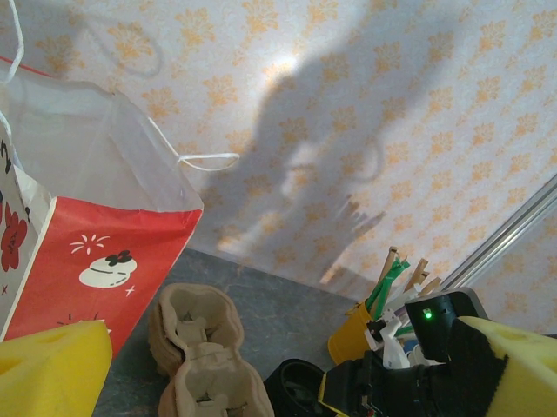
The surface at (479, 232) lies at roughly 85.2 centimeters from the camera.
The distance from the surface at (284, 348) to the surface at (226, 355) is 20.2 centimeters.
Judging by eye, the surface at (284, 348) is 57.9 centimeters from the camera.
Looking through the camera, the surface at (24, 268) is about 20.8 centimeters away.
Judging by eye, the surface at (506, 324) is 79.5 centimeters from the camera.
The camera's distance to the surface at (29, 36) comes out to 45.0 centimeters.
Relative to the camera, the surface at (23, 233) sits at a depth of 21.1 centimeters.
